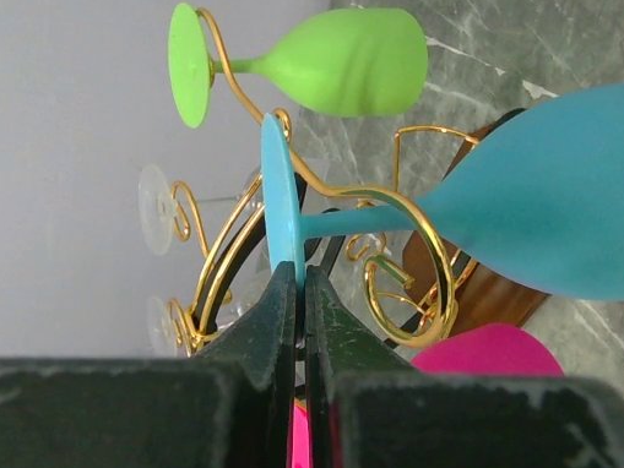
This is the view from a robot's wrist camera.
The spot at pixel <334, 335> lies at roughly 91 millimeters from the camera.
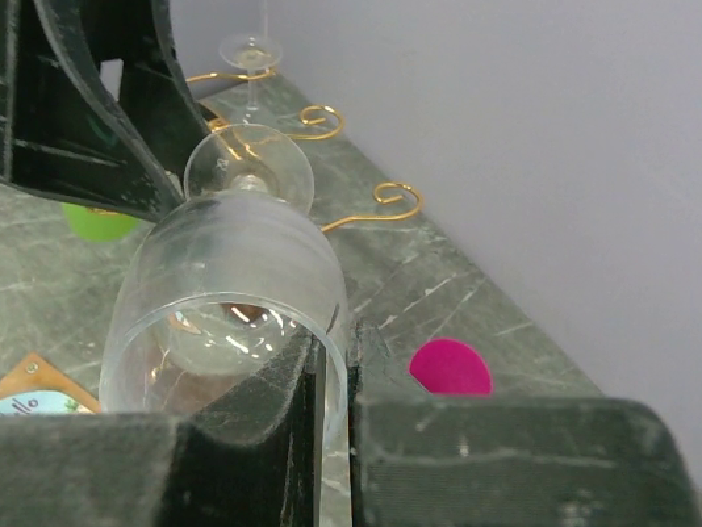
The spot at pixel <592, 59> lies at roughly 486 millimeters from the camera.
